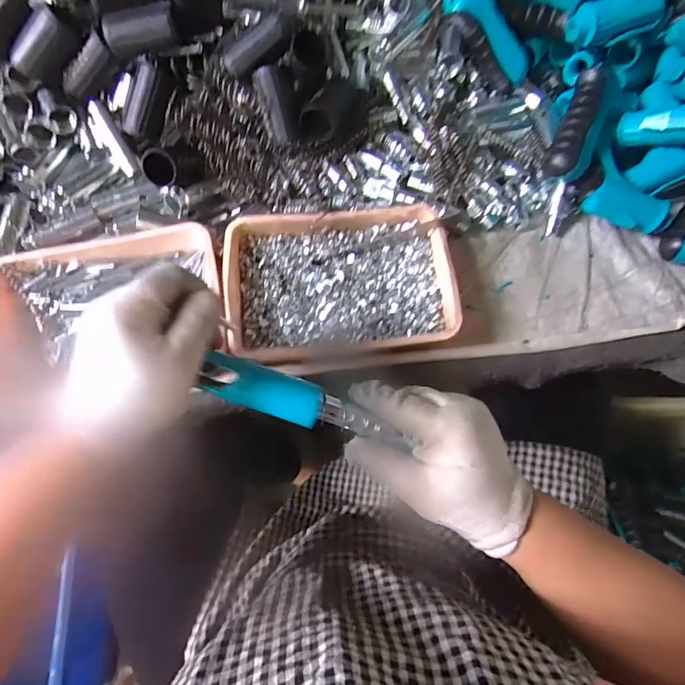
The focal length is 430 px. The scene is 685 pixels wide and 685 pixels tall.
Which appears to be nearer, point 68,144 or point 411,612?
point 411,612

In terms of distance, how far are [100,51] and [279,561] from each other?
52.2 centimetres

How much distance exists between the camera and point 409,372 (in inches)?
17.30

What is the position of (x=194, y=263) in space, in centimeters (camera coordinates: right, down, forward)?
(-14.2, -7.6, 41.8)

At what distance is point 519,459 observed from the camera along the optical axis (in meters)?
0.499

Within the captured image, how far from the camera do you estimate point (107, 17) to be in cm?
37.2

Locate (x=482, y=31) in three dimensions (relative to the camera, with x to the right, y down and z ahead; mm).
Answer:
(137, -303, 423)

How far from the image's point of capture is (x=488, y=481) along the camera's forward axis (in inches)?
10.65

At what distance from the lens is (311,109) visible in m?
0.384

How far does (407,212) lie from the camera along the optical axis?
414 mm

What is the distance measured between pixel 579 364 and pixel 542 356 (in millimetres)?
40

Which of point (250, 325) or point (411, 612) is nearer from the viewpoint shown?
point (411, 612)

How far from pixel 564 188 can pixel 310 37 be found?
28.4 centimetres

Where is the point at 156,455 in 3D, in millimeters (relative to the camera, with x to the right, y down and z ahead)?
(-272, 166, 635)

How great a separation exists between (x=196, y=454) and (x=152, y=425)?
17.83 inches

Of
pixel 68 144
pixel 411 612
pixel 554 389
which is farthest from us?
pixel 554 389

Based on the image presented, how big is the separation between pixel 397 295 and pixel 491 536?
21.5cm

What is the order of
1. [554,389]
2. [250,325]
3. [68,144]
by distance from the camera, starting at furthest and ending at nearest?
[554,389]
[68,144]
[250,325]

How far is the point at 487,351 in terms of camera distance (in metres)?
0.408

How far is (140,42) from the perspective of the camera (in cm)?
37.7

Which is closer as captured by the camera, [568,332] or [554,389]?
[568,332]

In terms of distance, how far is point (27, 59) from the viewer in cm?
38.2

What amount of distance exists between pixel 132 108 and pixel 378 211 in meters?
0.248
